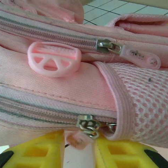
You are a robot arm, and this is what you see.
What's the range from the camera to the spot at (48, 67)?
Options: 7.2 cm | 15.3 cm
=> 7.2 cm
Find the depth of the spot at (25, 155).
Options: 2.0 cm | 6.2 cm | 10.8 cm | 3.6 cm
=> 6.2 cm
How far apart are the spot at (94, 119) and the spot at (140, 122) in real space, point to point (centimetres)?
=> 2.3 cm
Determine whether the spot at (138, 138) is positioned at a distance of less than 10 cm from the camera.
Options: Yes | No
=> Yes
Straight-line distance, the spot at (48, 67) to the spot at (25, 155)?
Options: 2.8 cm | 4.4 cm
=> 4.4 cm
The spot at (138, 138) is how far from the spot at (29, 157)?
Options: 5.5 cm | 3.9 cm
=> 5.5 cm
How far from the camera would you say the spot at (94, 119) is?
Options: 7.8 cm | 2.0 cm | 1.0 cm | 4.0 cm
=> 7.8 cm
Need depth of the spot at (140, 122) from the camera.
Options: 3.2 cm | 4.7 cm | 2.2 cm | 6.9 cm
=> 6.9 cm
